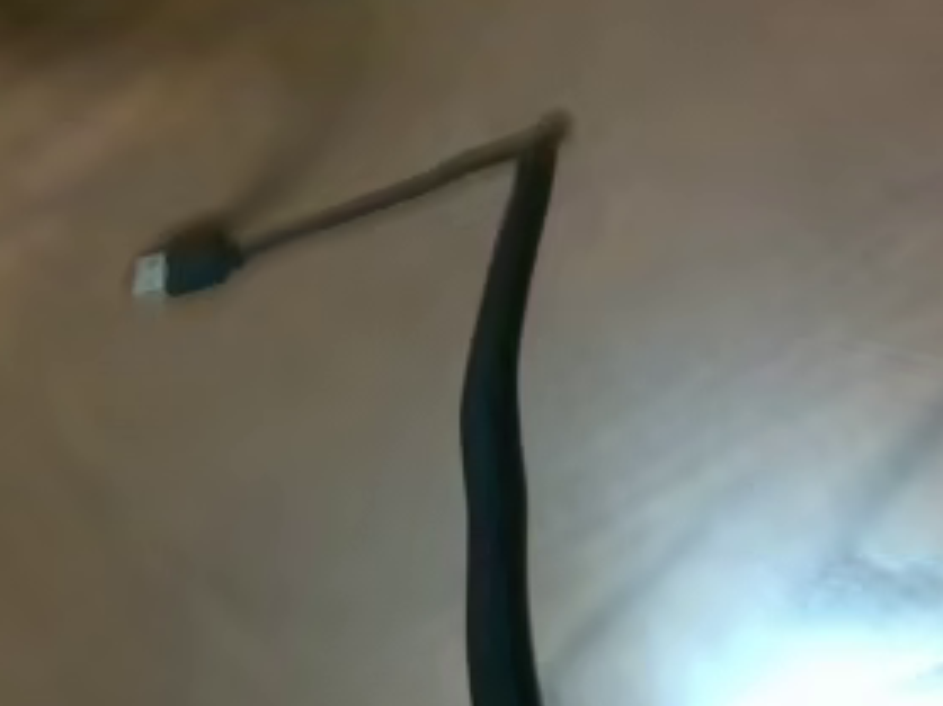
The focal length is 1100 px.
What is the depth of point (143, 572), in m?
0.34
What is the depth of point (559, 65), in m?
0.29
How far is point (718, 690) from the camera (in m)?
0.33
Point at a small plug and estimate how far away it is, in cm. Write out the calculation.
Pixel: (190, 265)
Endpoints: (133, 291), (235, 240)
Apparent size = √((235 − 133)² + (291 − 240)²) = 114 px
True size ≈ 3.4 cm
Depth = focal length × true size / apparent size = 1100 × 3.4 / 114 = 32.8 cm
